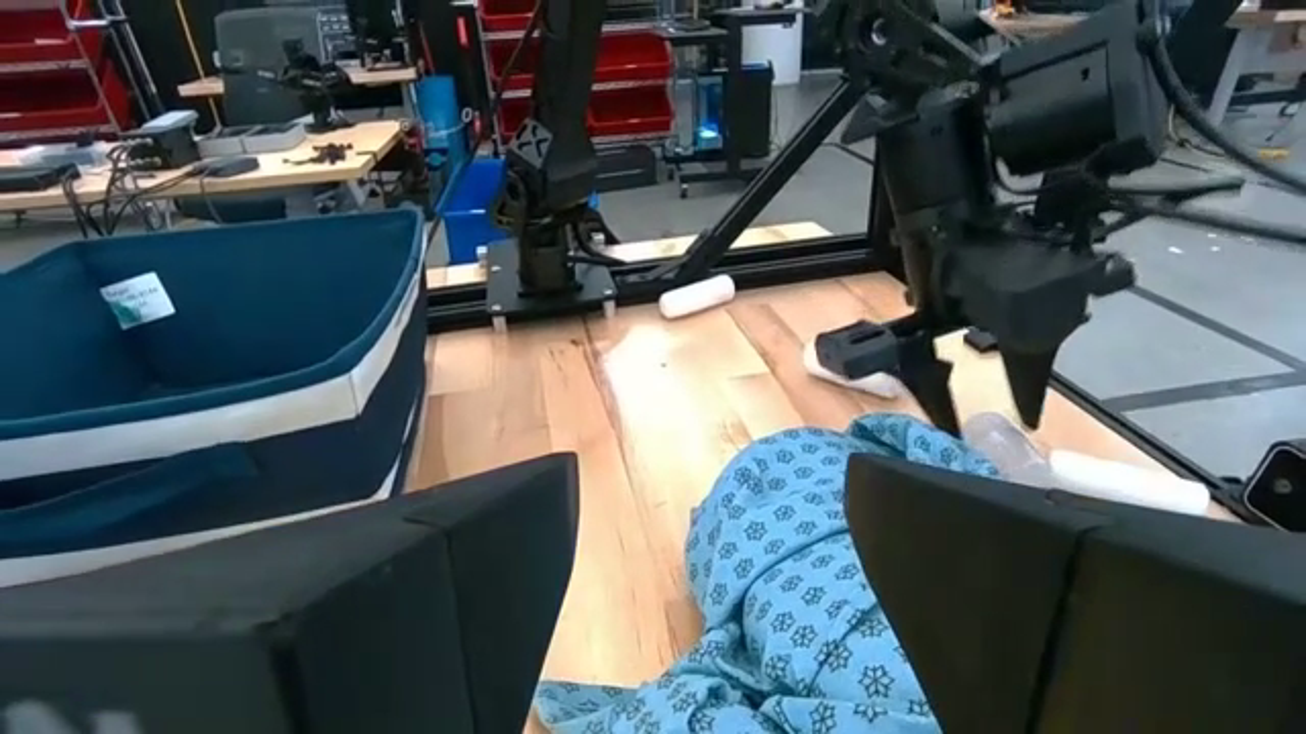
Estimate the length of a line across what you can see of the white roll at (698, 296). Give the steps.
Real size ~ 8.1 cm
Endpoints: (659, 309), (733, 285)
Size in pixels = sqrt((733 - 659)**2 + (309 - 285)**2) = 78 px
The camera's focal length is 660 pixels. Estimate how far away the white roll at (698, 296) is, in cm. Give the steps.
Distance = focal length * real size / size in pixels = 660 * 8.1 / 78 = 68.5 cm
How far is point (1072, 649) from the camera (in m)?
0.06
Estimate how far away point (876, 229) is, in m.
0.71
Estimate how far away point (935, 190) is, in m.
0.35
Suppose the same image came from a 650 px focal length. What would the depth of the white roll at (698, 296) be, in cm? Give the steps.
Distance = focal length * real size / size in pixels = 650 * 8.1 / 78 = 67.5 cm
